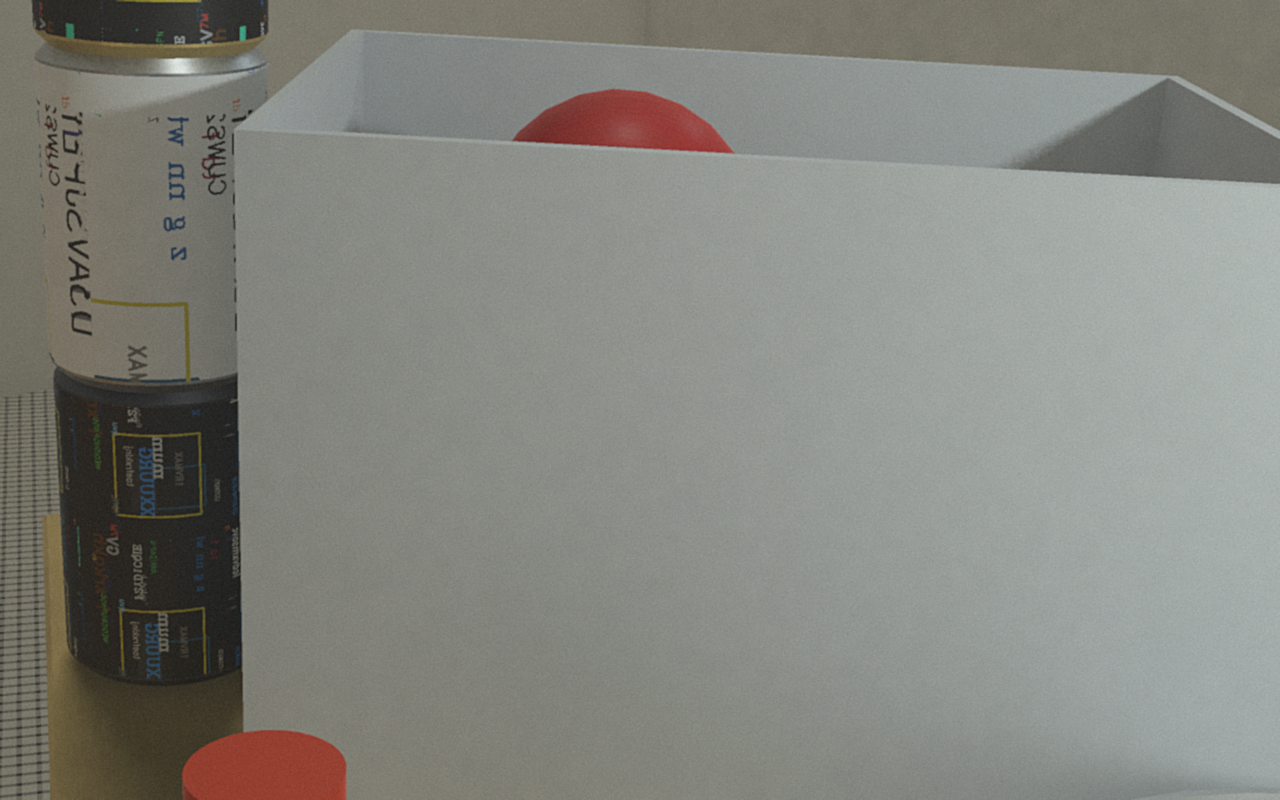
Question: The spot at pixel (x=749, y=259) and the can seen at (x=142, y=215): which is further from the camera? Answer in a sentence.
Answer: The can seen at (x=142, y=215) is deeper.

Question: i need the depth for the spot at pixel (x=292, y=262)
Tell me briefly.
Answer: 47.1 cm, roughly.

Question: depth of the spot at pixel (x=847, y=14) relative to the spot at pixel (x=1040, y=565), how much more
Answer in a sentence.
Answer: I'd say 335.6 cm.

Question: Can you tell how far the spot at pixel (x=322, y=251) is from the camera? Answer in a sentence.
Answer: That's 47.0 cm.

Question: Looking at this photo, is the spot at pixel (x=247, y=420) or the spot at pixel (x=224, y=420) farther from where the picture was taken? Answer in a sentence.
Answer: I'd go with the spot at pixel (x=224, y=420).

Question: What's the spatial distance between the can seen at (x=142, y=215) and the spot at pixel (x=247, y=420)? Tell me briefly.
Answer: 11.9 cm

